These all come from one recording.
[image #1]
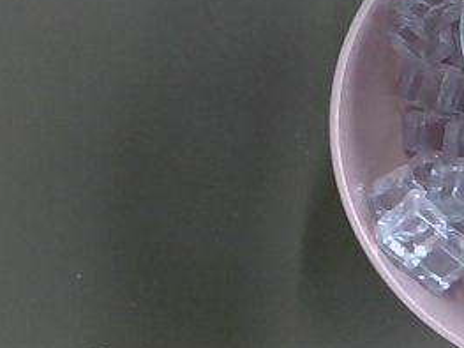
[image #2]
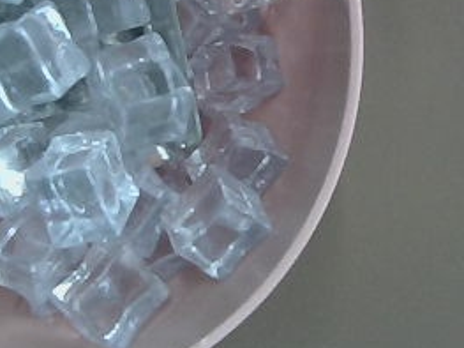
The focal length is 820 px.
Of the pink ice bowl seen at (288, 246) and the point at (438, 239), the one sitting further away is the point at (438, 239).
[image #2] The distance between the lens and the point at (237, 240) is 0.245 m.
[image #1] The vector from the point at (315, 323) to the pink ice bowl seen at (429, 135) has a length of 0.113 m.
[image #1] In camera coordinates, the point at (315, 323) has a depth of 0.426 m.
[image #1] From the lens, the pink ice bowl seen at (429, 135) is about 0.395 m away.
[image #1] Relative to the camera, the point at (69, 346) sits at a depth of 0.436 m.
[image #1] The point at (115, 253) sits 0.435 m from the camera.
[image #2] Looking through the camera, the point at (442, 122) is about 0.317 m away.
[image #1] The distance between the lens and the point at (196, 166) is 0.432 m.
